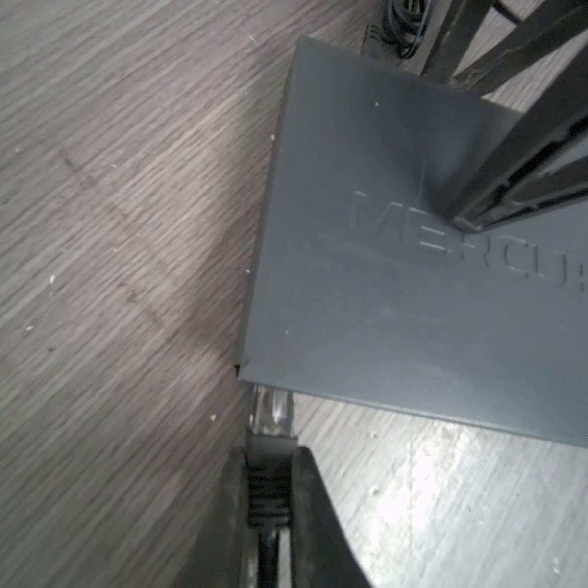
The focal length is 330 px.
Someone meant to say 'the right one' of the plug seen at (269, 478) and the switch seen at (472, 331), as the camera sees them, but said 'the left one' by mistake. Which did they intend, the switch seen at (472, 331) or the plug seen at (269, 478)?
the switch
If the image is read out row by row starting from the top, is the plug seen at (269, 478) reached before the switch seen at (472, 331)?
no
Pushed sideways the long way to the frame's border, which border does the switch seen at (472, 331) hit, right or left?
left
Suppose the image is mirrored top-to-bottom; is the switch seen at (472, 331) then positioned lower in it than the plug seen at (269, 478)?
yes
